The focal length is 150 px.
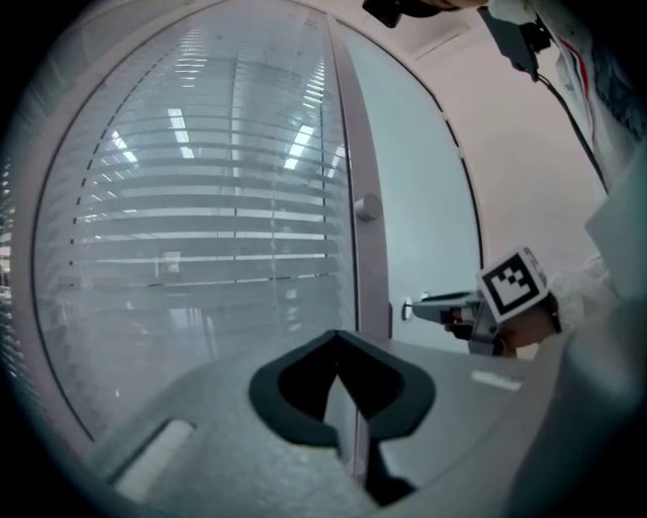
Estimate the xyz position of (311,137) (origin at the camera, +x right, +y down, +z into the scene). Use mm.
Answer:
(-20, -139, 150)

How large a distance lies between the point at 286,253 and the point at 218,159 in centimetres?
10.6

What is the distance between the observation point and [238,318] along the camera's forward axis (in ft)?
0.354

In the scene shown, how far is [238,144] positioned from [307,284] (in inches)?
5.92

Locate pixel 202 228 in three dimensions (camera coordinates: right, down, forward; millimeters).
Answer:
(-99, -22, 98)

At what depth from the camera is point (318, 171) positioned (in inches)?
5.97

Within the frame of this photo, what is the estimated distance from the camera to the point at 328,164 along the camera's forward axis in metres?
0.158

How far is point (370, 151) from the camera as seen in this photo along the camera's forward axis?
0.188m

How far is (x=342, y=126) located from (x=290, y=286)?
21.4 cm

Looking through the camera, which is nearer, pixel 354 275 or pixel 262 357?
pixel 262 357

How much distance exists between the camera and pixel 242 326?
0.109 metres

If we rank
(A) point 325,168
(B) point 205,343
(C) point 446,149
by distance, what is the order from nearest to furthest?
1. (B) point 205,343
2. (A) point 325,168
3. (C) point 446,149

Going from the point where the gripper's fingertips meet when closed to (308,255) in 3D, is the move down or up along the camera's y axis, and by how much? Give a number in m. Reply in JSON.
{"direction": "up", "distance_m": 0.054}

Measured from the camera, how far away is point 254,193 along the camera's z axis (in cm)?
11.9

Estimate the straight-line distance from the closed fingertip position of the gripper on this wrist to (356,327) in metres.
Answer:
0.062

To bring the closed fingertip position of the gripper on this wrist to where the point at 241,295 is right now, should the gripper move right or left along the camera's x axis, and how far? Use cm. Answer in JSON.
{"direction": "left", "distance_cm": 7.9}

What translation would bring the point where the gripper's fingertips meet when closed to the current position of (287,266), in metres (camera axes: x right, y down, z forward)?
(-0.044, -0.044, 0.021)

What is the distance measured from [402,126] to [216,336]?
1.730 ft

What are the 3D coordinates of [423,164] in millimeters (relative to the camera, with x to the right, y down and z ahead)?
(243, -238, 321)

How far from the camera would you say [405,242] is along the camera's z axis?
24.5 cm

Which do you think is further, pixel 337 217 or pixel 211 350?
pixel 337 217

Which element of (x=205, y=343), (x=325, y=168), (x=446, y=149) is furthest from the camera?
(x=446, y=149)

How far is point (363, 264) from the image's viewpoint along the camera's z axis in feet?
0.549

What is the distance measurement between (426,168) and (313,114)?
0.329 metres

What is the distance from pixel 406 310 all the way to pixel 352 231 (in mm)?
172

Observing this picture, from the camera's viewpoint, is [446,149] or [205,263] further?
[446,149]

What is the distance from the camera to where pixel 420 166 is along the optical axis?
0.310m
